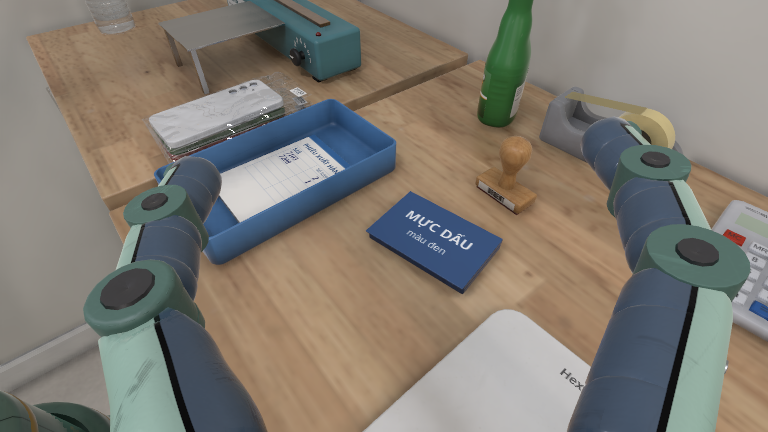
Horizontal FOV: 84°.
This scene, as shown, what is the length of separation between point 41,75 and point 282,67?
0.541 m

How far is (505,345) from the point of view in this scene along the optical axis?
32.8cm

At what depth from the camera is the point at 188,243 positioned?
0.074 metres

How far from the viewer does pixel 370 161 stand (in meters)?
0.460

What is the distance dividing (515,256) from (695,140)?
29.0 cm

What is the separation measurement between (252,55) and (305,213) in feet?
1.352

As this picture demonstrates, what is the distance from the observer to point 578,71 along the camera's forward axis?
0.584 metres

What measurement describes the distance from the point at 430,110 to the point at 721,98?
1.087ft

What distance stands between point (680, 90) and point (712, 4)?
0.092 meters

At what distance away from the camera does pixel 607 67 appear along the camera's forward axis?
21.67 inches

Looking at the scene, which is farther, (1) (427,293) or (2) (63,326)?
(2) (63,326)

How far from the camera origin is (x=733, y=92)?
1.497 ft

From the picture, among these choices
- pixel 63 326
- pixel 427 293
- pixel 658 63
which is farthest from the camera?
pixel 63 326

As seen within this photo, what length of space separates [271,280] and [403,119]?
0.297m

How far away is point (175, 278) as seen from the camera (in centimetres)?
6.3

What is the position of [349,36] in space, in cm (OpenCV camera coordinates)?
(-5.1, -26.3, 62.5)

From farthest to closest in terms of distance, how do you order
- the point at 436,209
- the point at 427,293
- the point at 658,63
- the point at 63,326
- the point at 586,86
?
the point at 63,326 > the point at 586,86 > the point at 658,63 > the point at 436,209 > the point at 427,293

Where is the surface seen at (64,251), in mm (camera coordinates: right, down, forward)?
(-806, 90, 1077)

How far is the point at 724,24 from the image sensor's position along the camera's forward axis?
43.7 centimetres

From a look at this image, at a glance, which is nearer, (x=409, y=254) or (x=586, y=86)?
(x=409, y=254)

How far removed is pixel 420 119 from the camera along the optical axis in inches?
22.86

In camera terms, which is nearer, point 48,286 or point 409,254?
point 409,254

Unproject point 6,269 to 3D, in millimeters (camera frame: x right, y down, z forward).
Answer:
(-897, 127, 1014)
